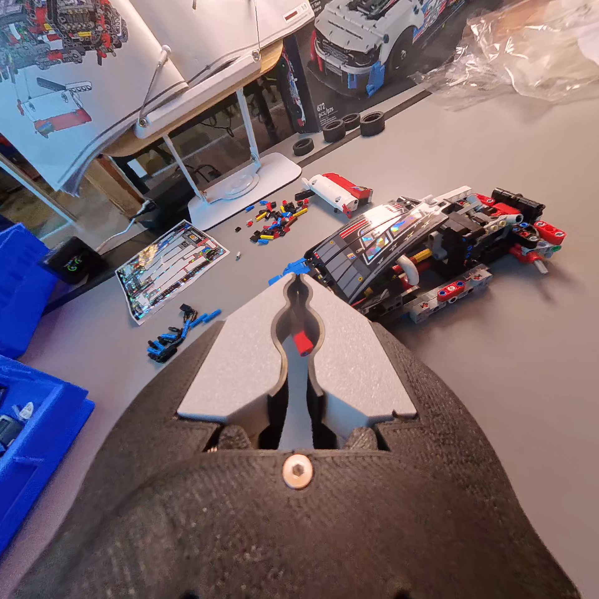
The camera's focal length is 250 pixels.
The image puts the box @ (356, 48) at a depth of 46 cm.
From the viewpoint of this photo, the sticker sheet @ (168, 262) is 41 cm away.
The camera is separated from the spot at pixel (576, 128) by 29 cm.
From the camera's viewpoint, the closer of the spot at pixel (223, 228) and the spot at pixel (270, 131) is the spot at pixel (223, 228).
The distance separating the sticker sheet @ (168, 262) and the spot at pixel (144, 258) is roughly 9 cm.
